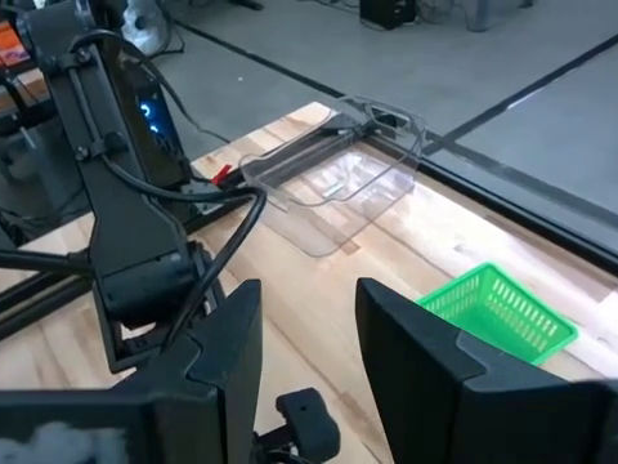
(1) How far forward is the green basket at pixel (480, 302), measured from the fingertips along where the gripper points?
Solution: 13.0 inches
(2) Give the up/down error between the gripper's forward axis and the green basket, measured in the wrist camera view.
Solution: 7.6 inches down
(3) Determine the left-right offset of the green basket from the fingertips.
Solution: 8.9 inches right
